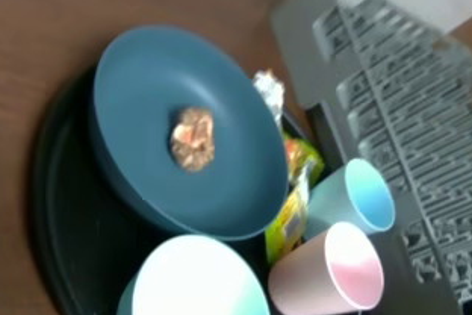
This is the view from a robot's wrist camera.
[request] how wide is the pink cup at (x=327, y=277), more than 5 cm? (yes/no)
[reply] yes
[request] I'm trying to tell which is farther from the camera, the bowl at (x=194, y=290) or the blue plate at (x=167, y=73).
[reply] blue plate
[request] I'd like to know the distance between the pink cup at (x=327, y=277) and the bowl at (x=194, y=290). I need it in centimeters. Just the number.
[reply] 10.6
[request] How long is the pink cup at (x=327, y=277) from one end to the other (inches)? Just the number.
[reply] 3.9
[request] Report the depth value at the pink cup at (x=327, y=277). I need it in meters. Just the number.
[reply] 0.388
